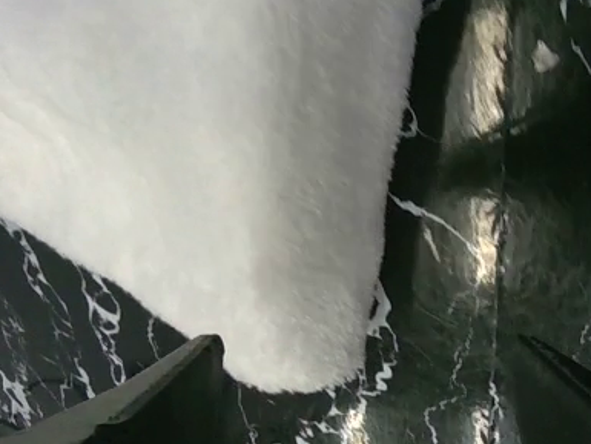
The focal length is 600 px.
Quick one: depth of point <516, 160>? Point <516, 160> sits about 161 mm away.
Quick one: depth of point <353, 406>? Point <353, 406> sits about 235 mm away.
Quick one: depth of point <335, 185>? Point <335, 185> sits about 162 mm away.
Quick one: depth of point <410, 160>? Point <410, 160> sits about 180 mm away.
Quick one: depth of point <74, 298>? Point <74, 298> sits about 330 mm away.
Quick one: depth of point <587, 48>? Point <587, 48> sits about 140 mm away.
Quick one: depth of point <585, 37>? Looks like 140 mm.
